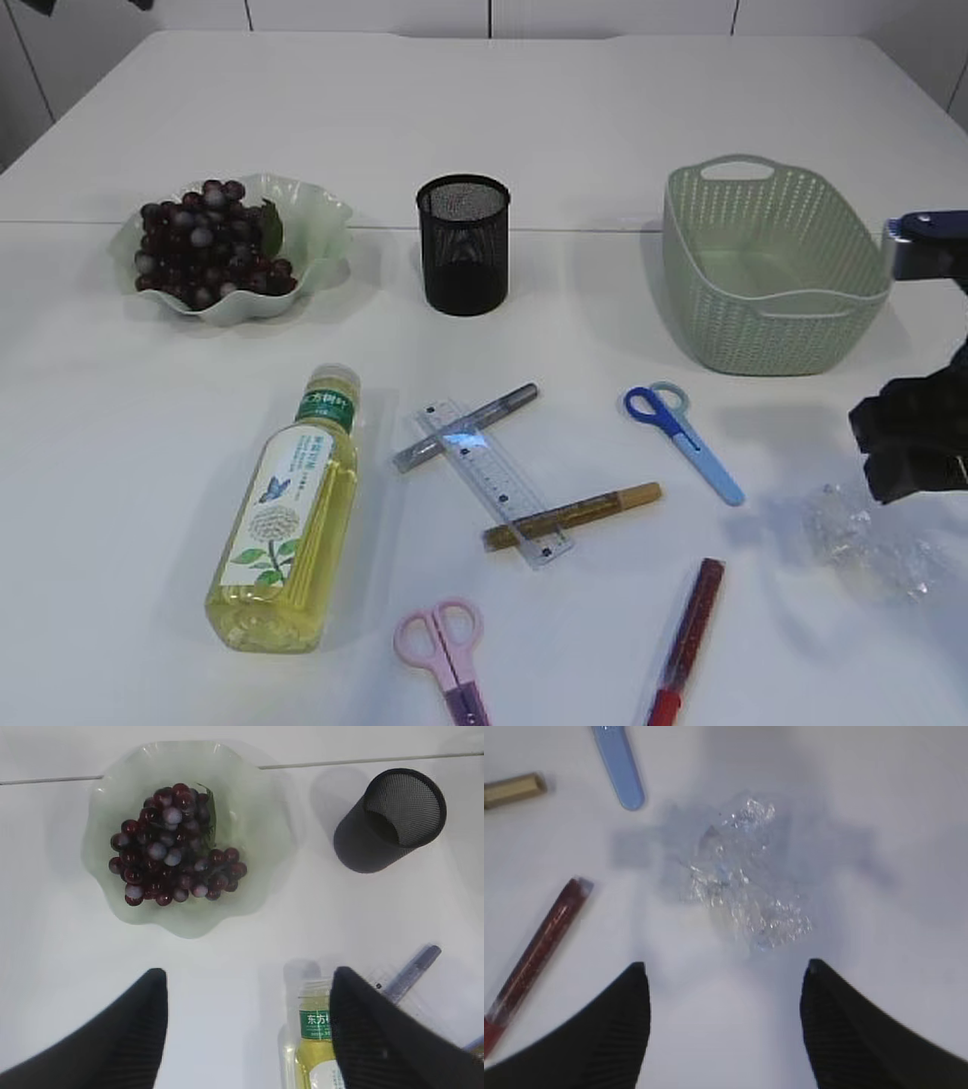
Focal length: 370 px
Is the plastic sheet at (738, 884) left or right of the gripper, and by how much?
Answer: right: 1.1 cm
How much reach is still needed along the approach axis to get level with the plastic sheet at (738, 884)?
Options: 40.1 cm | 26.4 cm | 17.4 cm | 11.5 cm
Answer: 11.5 cm
